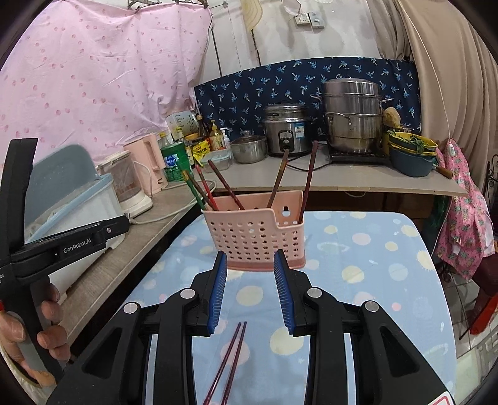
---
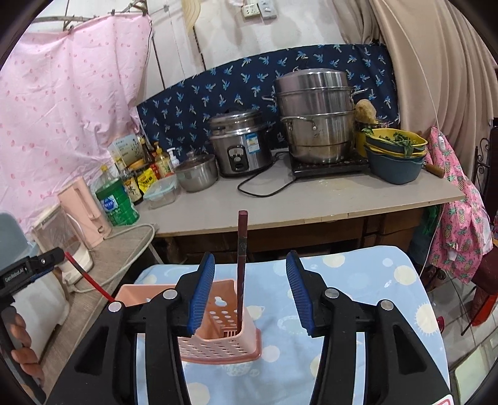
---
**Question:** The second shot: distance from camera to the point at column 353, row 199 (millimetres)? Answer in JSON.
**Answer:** {"result_mm": 486}

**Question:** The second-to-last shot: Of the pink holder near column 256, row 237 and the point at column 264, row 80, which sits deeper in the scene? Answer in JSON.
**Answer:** {"result": "point at column 264, row 80"}

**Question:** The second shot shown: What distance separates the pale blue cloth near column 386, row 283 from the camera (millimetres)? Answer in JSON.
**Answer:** {"result_mm": 276}

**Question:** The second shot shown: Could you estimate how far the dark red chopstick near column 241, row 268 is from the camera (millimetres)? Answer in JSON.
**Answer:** {"result_mm": 179}

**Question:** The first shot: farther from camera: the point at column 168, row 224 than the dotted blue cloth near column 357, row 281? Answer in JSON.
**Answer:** {"result": true}

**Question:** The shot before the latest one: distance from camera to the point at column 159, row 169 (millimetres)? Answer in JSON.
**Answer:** {"result_mm": 700}

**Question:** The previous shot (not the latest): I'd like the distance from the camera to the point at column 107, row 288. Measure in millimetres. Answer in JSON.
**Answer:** {"result_mm": 307}

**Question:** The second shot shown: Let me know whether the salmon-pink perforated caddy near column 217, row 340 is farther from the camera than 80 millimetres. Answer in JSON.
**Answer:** {"result": true}

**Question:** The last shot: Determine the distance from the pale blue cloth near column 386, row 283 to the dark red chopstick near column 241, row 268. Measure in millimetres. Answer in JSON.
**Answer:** {"result_mm": 294}

